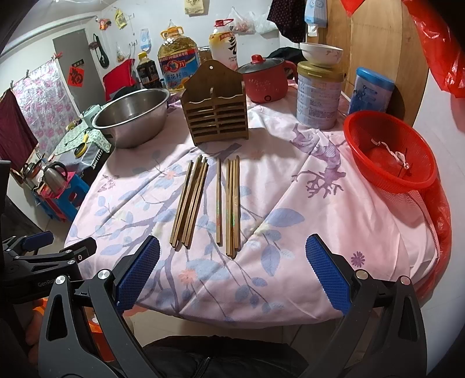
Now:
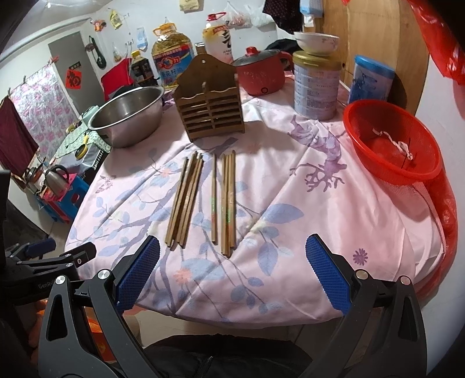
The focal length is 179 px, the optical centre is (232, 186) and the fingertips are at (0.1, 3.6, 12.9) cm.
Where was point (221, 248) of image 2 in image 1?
[226, 249]
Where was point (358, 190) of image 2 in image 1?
[356, 196]
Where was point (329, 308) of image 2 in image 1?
[328, 308]
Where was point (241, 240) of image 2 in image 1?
[245, 242]
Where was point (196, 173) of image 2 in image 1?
[200, 176]
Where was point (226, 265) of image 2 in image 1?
[231, 265]
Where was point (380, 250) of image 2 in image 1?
[376, 253]
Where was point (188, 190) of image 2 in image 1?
[193, 193]
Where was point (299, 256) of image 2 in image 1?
[299, 257]
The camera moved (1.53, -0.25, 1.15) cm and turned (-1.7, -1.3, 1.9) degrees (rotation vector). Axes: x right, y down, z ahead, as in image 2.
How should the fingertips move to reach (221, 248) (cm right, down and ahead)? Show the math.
Match in image 1: (226, 249)
Lens distortion: small
Without the rotation = (226, 249) rotated by (1.7, 1.3, -1.9) degrees = (232, 243)
Parallax in x = 232 − 221 = 11 px
Pixels from centre = 232 − 232 = 0 px
Depth = (focal length × move right − pixels from centre × move ahead) / parallax = (179 × 1.53 − 0 × 1.15) / 11 = (273.87 − 0) / 11 = 273.87 / 11 = 24.9 cm
Right of the camera ≈ -1.6 cm
Down from the camera ≈ 8.9 cm
From the fingertips = (right, down, depth) − fingertips = (-1.6, 8.9, 24.9) − (0.1, 3.6, 12.9) = (-1.7, 5.3, 12.0) cm
Between the fingers? no
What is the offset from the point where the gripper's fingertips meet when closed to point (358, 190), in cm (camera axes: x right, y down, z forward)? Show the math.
Match in image 1: (356, 196)
Lens distortion: too large to triangulate
Estimated depth ≈ 26.4 cm
Right of the camera ≈ 22.5 cm
Down from the camera ≈ 0.6 cm
From the fingertips = (right, down, depth) − fingertips = (22.5, 0.6, 26.4) − (0.1, 3.6, 12.9) = (22.4, -3.0, 13.5) cm
Between the fingers? no
